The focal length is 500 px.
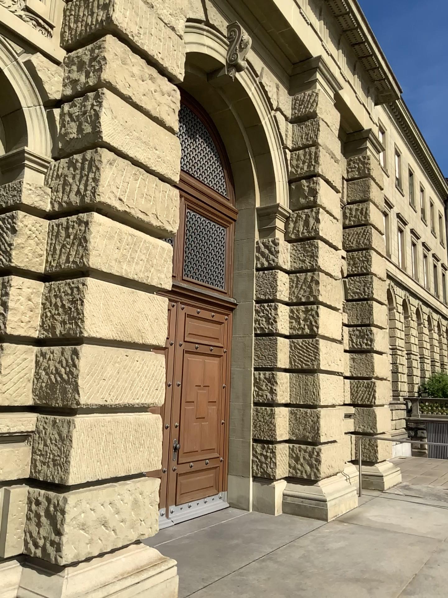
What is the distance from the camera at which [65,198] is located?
3.97 m

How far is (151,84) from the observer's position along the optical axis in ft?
14.6

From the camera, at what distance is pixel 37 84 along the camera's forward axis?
4090 mm

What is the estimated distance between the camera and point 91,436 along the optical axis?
11.8 ft

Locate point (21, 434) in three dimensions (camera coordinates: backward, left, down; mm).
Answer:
(-3592, 1460, 1024)

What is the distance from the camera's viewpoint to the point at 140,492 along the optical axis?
3869 millimetres

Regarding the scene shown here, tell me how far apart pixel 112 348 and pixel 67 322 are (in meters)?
0.38

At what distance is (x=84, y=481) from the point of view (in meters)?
3.51

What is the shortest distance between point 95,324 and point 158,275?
780 mm

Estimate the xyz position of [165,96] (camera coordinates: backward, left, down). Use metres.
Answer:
(-4.61, 0.53, -1.82)

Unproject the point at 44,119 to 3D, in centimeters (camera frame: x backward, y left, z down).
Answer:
(-411, 148, -143)

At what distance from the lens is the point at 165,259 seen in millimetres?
4395

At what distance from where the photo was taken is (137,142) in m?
4.16

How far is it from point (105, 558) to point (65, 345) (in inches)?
61.0

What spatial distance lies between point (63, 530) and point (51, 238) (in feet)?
6.92

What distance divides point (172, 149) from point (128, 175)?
0.74 meters

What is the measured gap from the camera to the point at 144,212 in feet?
13.6
